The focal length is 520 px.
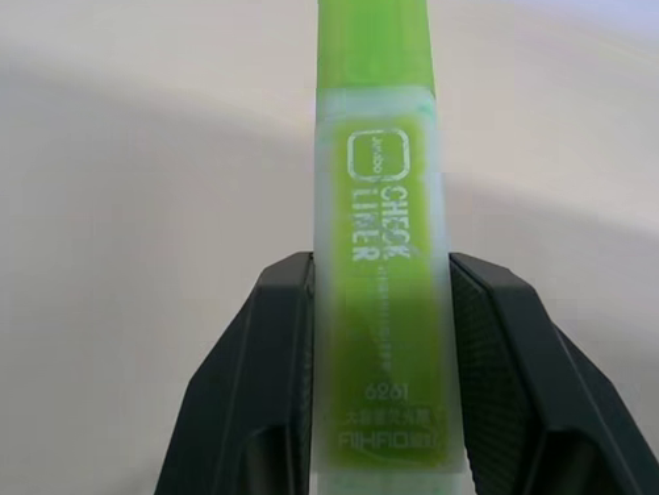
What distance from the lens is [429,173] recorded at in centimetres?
8.9

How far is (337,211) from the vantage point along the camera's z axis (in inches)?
3.47

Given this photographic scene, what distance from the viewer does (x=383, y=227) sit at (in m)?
0.085

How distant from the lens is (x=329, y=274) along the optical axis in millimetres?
85

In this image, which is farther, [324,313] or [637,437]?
[324,313]

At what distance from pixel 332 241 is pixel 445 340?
24 mm

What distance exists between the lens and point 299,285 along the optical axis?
77 mm

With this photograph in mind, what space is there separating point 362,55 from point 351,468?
0.073m

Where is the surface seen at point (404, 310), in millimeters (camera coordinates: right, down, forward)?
(12, 10, 82)

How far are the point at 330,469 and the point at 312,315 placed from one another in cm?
2.3

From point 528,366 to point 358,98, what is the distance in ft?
0.187

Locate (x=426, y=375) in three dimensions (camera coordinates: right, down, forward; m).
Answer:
(0.015, 0.019, 0.079)

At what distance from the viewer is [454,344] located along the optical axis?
0.080 metres

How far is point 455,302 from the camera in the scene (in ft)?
0.271

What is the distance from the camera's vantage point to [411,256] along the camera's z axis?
0.275ft

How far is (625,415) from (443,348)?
1.04 inches

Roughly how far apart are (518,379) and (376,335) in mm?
25

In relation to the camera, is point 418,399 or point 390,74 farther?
point 390,74

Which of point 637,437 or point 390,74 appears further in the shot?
point 390,74

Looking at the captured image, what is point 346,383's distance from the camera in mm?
80

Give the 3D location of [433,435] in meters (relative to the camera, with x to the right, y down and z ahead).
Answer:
(0.015, 0.028, 0.077)
